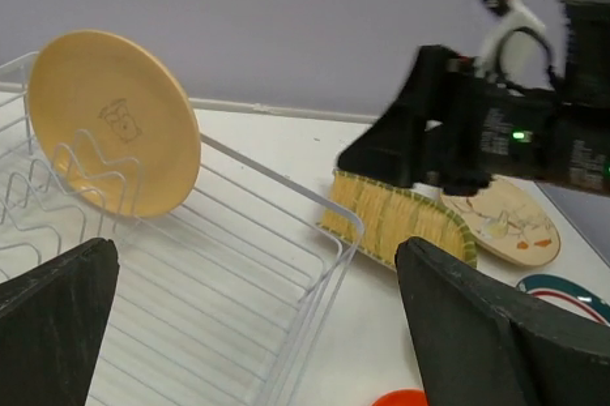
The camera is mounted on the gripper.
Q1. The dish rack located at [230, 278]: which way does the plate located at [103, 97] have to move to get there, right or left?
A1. Right.

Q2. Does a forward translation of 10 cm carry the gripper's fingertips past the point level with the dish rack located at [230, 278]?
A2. No.

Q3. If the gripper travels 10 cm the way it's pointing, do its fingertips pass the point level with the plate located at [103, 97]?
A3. No.

